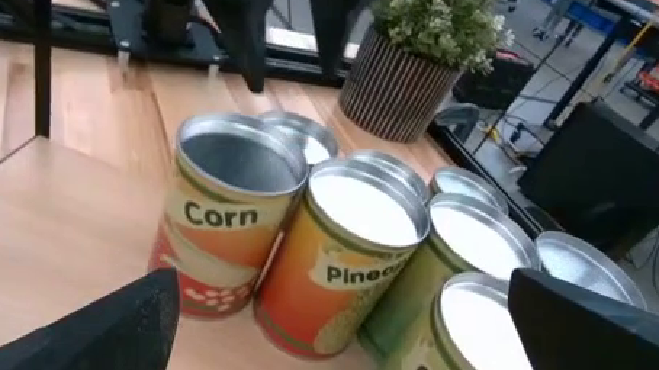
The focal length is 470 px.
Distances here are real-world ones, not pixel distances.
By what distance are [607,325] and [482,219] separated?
7.98 inches

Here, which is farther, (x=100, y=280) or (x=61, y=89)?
(x=61, y=89)

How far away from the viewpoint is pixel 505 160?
114.68 inches

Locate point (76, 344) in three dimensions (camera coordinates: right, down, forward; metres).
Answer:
(-0.037, 0.023, 0.066)

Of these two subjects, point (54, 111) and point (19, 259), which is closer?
point (19, 259)

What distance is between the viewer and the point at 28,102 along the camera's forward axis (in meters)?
0.419

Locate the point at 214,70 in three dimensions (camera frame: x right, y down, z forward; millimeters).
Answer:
(-143, -141, 577)

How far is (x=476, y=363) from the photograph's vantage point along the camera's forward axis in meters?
0.183

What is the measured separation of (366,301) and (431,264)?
39mm

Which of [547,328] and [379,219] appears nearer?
[547,328]

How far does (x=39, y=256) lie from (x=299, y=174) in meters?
0.157

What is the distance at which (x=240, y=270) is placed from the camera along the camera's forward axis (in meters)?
0.246

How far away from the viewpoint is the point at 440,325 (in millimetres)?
196

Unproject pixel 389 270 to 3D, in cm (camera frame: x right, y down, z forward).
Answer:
(3.0, 4.4, 23.8)

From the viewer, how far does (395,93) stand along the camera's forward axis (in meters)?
0.587

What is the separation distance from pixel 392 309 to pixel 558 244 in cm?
11.2

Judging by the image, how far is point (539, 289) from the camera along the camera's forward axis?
0.319 feet

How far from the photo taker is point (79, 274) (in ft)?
0.843

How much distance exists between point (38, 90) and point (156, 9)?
0.267m

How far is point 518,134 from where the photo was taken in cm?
319.0

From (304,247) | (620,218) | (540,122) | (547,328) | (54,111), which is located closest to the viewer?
(547,328)

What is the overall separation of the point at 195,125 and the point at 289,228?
72 millimetres

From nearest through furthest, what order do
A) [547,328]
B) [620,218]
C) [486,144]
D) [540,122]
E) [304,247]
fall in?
1. [547,328]
2. [304,247]
3. [620,218]
4. [486,144]
5. [540,122]
